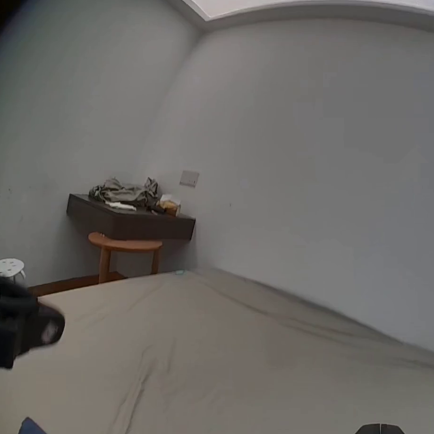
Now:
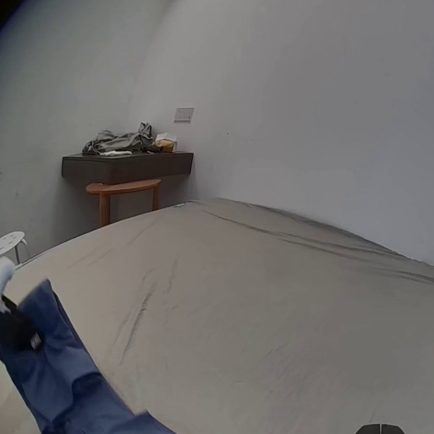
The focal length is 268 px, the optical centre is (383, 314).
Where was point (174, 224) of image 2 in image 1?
[174, 294]
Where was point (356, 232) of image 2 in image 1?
[351, 315]
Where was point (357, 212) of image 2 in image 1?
[352, 296]
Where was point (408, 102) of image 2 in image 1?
[404, 187]
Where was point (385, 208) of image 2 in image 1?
[380, 292]
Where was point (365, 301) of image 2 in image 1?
[363, 393]
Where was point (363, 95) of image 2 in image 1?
[362, 178]
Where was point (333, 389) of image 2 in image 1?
out of view
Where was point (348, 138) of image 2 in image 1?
[346, 221]
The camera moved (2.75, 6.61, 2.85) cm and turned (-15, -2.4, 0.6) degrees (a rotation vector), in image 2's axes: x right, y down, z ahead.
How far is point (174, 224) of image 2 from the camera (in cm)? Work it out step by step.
Same point in image 1: (174, 294)
Lens distortion: too large to triangulate
Depth: about 83.6 cm
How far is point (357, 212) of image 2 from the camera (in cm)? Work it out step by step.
Same point in image 1: (352, 296)
Lens distortion: too large to triangulate
Depth: about 129.2 cm
